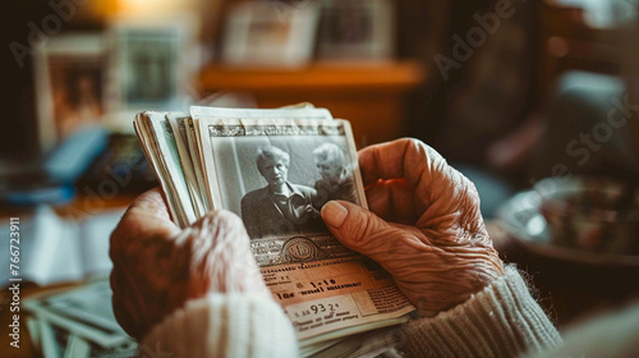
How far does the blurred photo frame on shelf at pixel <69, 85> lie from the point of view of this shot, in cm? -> 102.9
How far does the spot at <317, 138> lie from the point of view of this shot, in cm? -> 49.9
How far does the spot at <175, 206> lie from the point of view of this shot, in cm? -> 44.7
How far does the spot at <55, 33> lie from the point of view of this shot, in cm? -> 105.8
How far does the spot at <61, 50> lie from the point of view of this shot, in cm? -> 102.6
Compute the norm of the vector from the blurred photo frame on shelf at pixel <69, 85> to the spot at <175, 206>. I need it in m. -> 0.676
